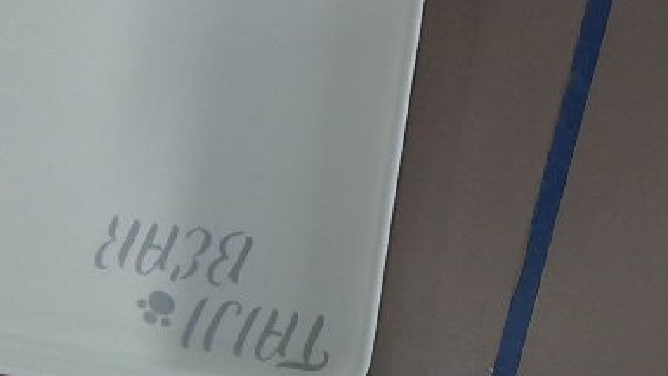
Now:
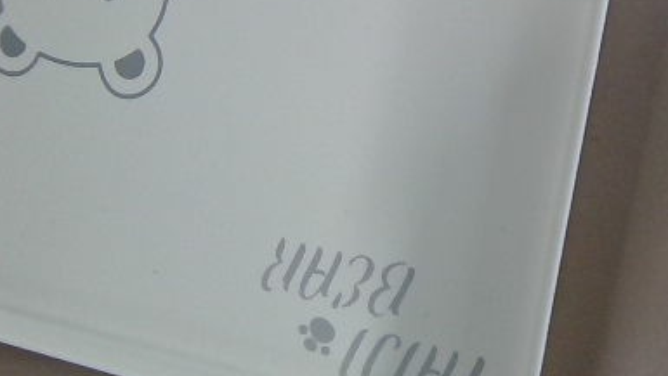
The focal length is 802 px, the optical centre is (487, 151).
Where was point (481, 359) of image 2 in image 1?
[320, 317]
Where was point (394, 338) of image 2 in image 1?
[235, 305]
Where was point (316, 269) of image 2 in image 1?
[152, 244]
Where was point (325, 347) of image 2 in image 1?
[165, 318]
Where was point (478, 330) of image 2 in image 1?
[316, 291]
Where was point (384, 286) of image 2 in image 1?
[222, 256]
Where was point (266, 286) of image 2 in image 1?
[100, 264]
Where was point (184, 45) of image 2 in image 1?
out of view
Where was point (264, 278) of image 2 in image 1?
[98, 256]
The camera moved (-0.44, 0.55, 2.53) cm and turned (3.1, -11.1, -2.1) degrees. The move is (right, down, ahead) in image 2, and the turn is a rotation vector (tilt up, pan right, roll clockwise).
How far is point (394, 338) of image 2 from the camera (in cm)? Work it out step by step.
In image 1: (235, 305)
Lens distortion: small
Corrected for the turn = (235, 305) rotated by (-3.1, 11.1, 2.1) degrees = (390, 337)
Shift in x = 390 − 394 = -4 px, too small to triangulate
Estimated depth ≈ 32.9 cm
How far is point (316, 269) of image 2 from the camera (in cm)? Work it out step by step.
In image 1: (152, 244)
Lens distortion: small
Corrected for the turn = (152, 244) rotated by (-3.1, 11.1, 2.1) degrees = (317, 273)
Shift in y = 273 − 269 = 4 px, too small to triangulate
Estimated depth ≈ 33.6 cm
